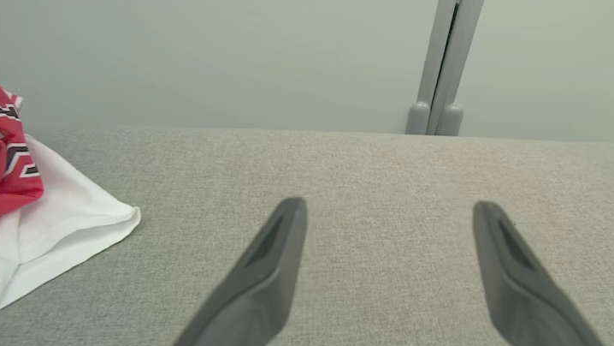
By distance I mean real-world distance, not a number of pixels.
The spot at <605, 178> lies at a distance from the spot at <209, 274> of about 37.4 cm.
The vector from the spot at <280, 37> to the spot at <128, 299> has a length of 53.1 cm.
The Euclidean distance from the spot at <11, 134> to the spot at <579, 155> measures 49.6 cm.
